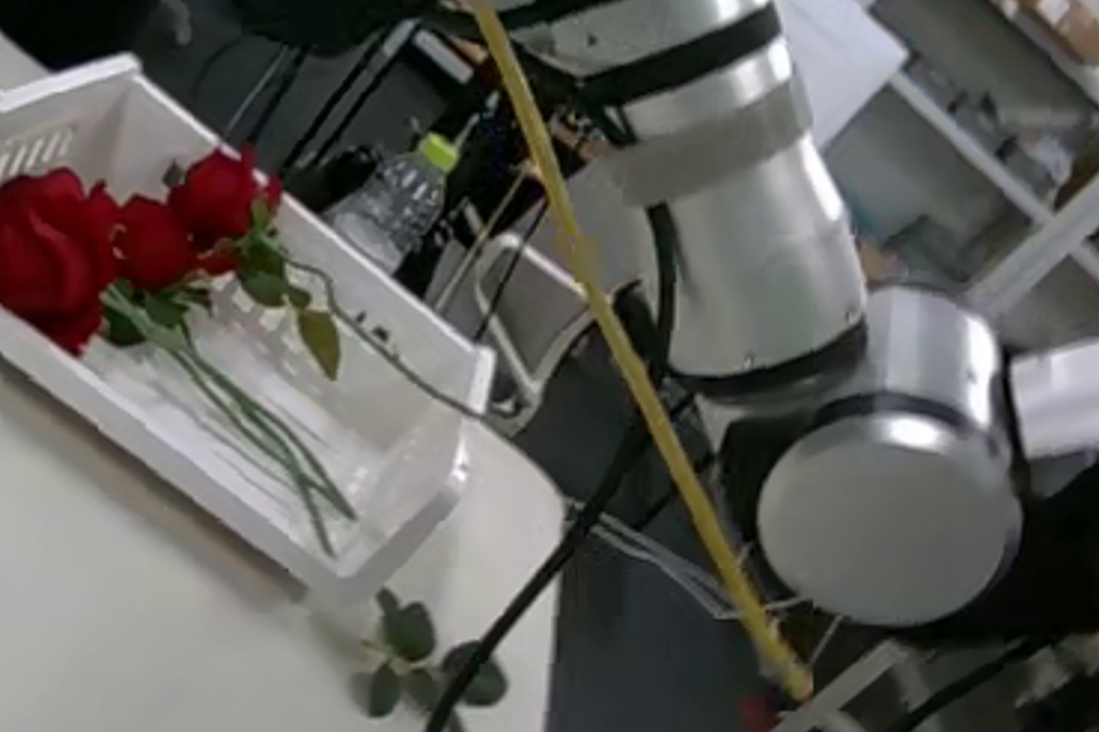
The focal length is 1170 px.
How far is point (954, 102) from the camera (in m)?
4.796
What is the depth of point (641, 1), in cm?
34.3
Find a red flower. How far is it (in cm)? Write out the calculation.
Location: (215, 203)
Edges: (186, 228), (255, 171)
Size in pixels = √((255 − 186)² + (228 − 171)²) = 89 px
True size ≈ 6.4 cm
Distance = focal length × true size / size in pixels = 1170 × 6.4 / 89 = 84.1 cm
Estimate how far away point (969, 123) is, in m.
4.788
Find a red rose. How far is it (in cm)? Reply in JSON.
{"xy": [52, 257], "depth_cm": 69.1}
